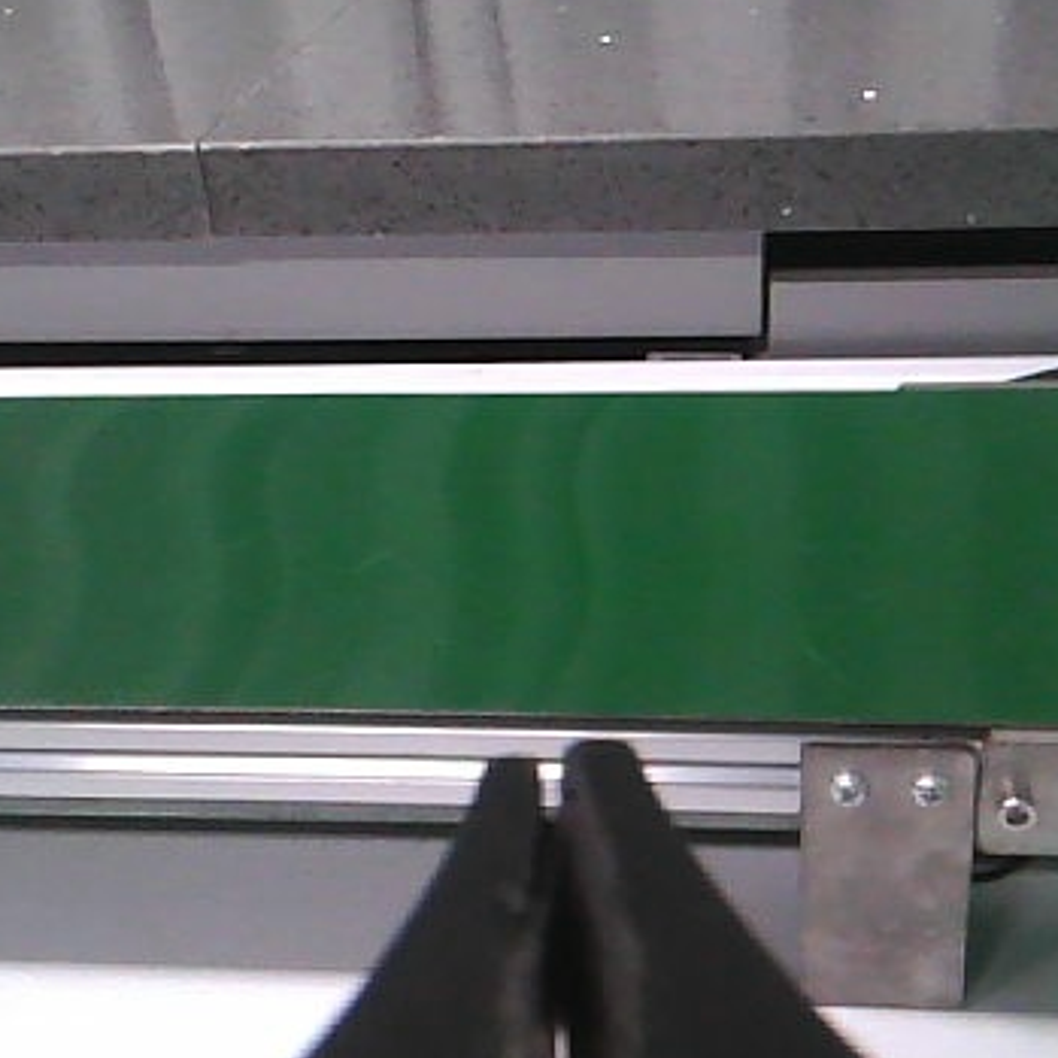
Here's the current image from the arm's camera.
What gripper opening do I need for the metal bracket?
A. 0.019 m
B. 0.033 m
B
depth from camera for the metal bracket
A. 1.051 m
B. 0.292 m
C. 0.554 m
B
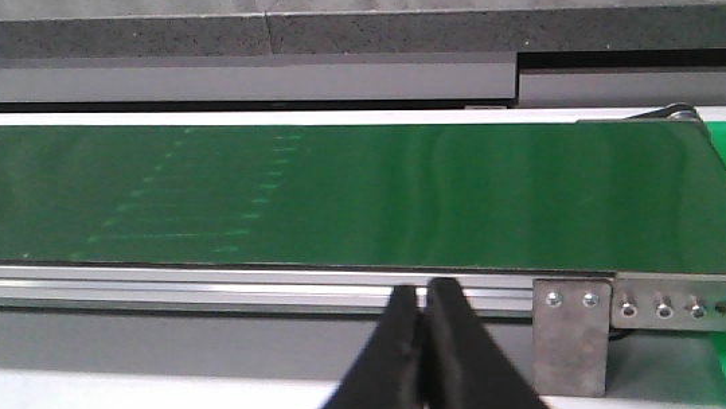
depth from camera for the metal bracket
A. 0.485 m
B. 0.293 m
B
